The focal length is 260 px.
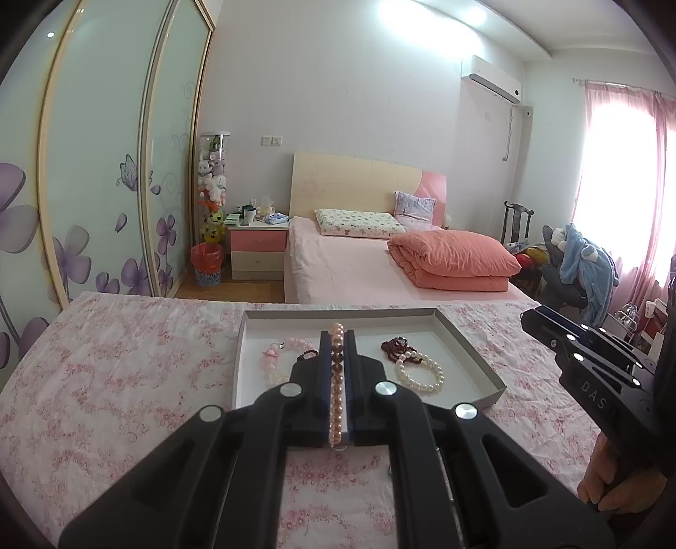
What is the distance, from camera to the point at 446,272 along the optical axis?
4.044 ft

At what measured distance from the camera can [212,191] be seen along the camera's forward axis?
1811 mm

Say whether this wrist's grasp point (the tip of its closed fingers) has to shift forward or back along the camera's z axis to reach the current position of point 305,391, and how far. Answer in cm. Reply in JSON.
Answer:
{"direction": "back", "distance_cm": 5.5}

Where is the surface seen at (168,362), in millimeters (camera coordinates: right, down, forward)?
(-226, 117, 282)

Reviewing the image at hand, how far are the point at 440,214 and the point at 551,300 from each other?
1354 mm

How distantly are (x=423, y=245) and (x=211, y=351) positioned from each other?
119.4 cm

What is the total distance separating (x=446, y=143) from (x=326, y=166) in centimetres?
128.3

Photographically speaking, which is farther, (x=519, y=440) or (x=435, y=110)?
(x=435, y=110)

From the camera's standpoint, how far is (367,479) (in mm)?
191

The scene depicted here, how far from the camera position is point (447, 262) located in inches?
48.27

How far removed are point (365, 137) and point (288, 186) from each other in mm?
815

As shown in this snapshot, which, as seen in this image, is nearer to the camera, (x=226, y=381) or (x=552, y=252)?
(x=226, y=381)

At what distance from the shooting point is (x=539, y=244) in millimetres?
1926

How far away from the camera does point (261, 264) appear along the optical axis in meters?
2.00

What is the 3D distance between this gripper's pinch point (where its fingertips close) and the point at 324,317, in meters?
0.27

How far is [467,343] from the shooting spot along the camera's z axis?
0.36m

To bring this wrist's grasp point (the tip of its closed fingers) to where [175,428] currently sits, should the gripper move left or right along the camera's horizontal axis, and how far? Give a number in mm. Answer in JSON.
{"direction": "left", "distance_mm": 171}

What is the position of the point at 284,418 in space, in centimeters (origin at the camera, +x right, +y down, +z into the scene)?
(-1.5, 4.1, 6.5)

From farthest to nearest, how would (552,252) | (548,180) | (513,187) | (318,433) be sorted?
(513,187) → (548,180) → (552,252) → (318,433)

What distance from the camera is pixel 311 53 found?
163.8cm

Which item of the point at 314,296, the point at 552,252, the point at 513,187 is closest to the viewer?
the point at 314,296

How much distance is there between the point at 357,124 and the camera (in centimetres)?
201.7

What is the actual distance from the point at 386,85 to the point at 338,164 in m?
0.94

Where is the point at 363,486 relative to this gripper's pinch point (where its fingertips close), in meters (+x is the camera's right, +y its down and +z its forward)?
(0.025, 0.163, 0.052)

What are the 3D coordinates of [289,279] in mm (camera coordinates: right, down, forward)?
(-283, 24, 1534)

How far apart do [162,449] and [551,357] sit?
0.59 metres

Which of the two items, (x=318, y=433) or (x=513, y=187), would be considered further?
(x=513, y=187)
